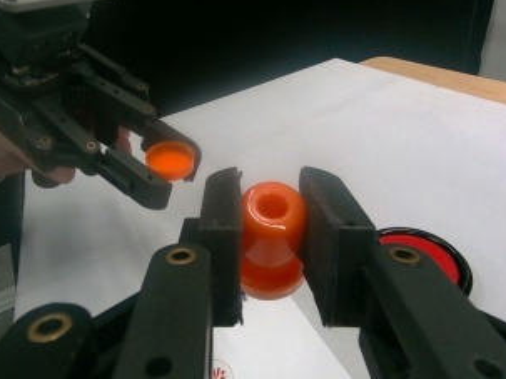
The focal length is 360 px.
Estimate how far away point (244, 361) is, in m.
0.203
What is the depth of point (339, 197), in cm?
8.6
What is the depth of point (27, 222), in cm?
35.6
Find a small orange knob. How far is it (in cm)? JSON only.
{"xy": [271, 202], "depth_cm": 9.6}
